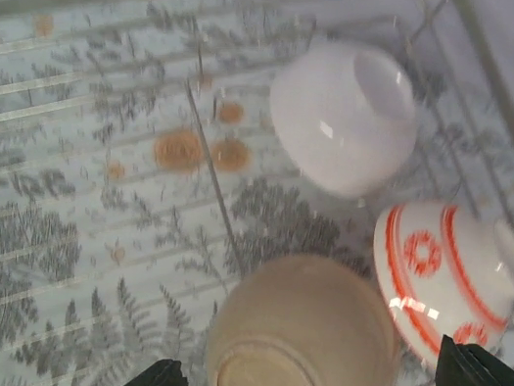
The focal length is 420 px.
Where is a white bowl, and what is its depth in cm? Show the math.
Location: (342, 105)
Endpoints: (303, 56), (393, 176)
Size in pixels = √((393 - 303)² + (176 - 56)²) = 150 px
True size ≈ 9.7 cm
Distance = focal length × true size / size in pixels = 420 × 9.7 / 150 = 27.2 cm
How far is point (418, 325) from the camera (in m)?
0.23
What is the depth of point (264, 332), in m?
0.21
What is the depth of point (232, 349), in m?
0.21
